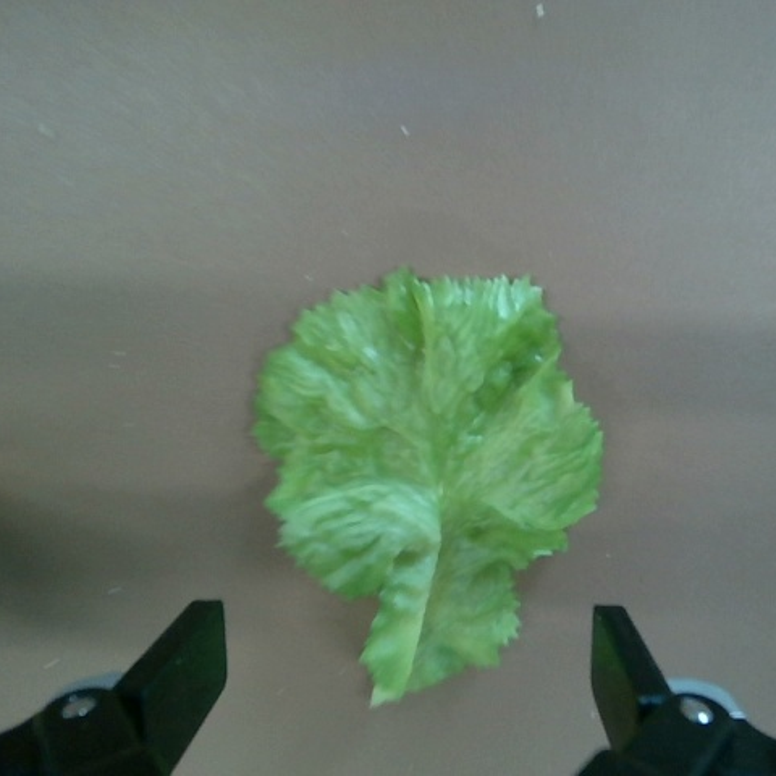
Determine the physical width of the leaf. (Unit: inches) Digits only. 4.3
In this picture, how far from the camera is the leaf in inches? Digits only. 8.7
